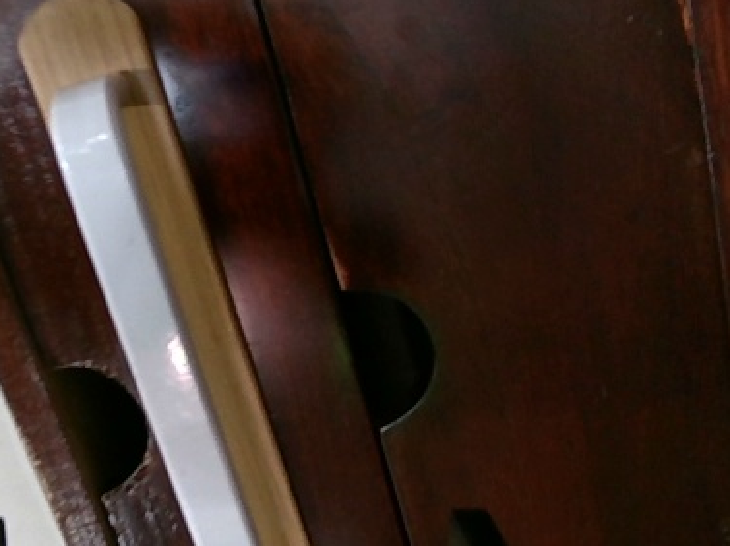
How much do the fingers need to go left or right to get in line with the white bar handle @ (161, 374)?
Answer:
0.014 metres to the left
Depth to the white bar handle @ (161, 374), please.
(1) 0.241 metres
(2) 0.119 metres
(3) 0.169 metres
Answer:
3
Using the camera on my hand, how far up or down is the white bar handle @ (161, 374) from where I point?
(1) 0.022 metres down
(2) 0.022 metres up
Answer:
2
